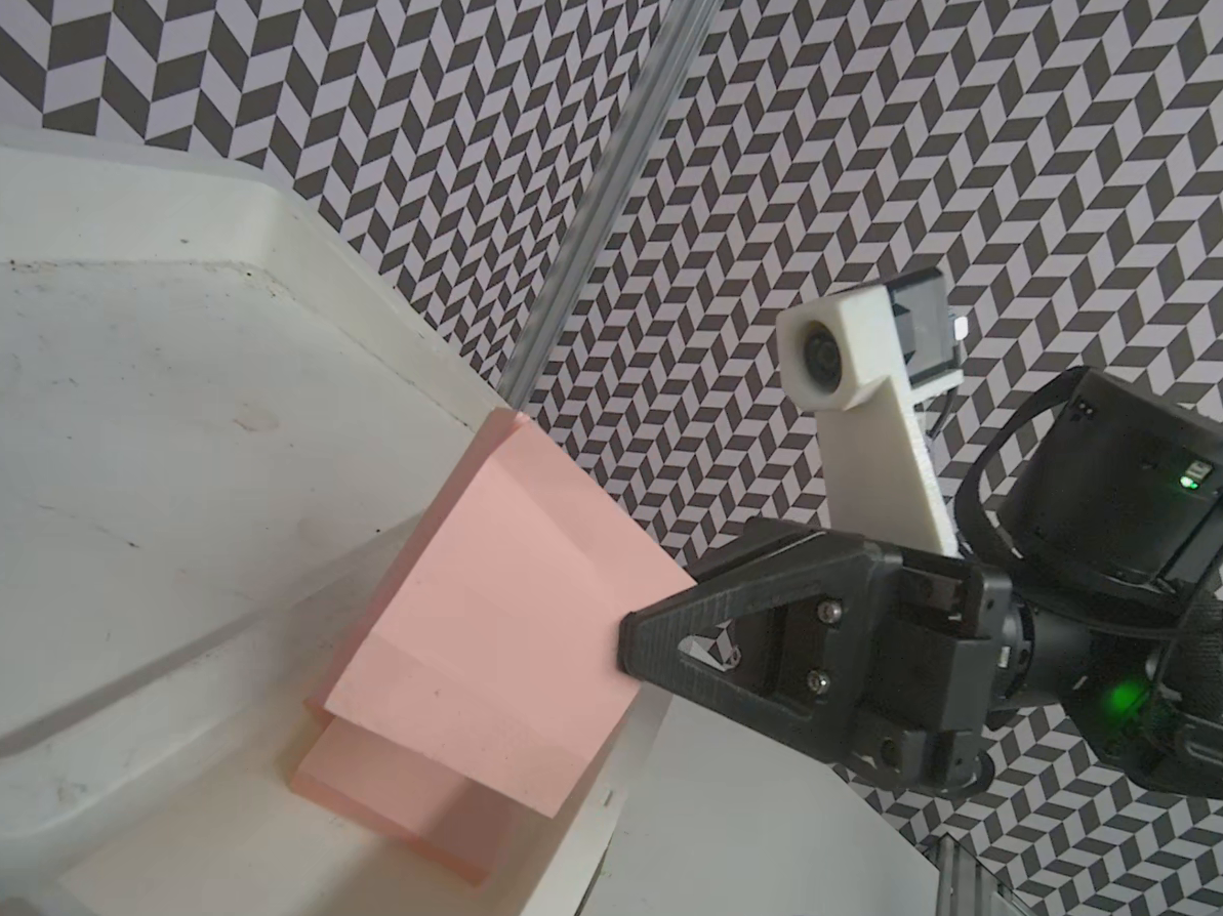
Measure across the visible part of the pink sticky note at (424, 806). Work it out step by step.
Physical size ≈ 7.9 cm
Opposite edges: (312, 749), (504, 848)
Size in the image = √((504 − 312)² + (848 − 749)²) = 216 px
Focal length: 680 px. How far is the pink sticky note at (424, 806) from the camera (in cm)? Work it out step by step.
Depth = focal length × physical size ÷ size in the image = 680 × 7.9 ÷ 216 = 24.9 cm
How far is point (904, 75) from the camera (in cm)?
63.9
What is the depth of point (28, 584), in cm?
16.9
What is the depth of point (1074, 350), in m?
0.629
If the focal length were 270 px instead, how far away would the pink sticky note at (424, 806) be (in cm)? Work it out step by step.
Depth = focal length × physical size ÷ size in the image = 270 × 7.9 ÷ 216 = 9.9 cm
